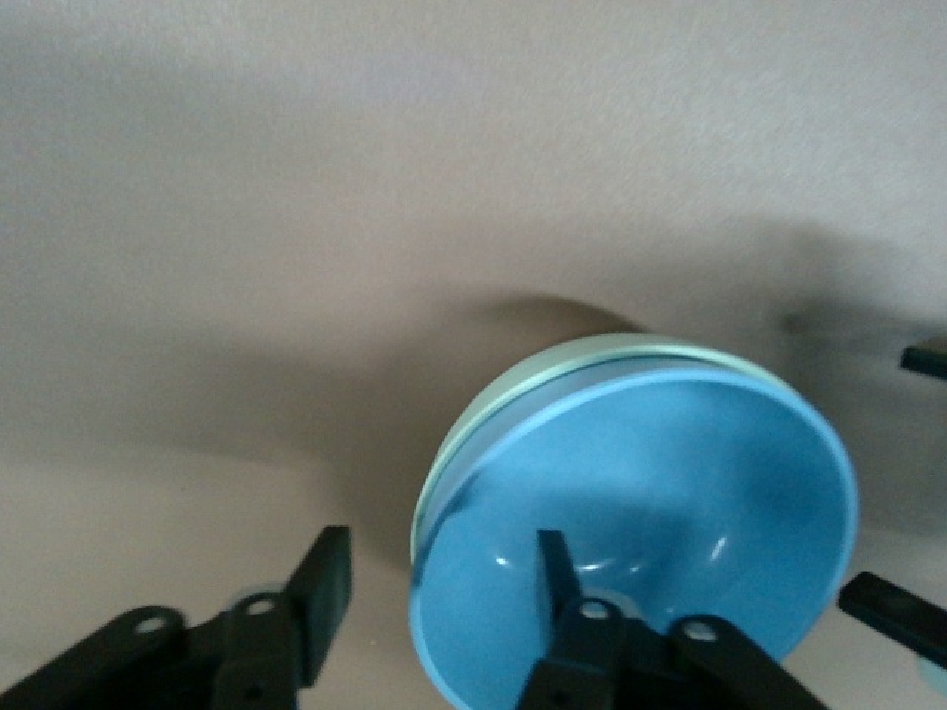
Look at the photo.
How far does the TCP still need to travel forward to reach the level of the blue bowl at pixel (699,491)?
About 4.1 cm

To get the blue bowl at pixel (699,491) straight ahead of the gripper, up or down in its camera view?
Up

Relative to my fingertips, how far to the side is the blue bowl at pixel (699,491)?
8.9 cm to the right

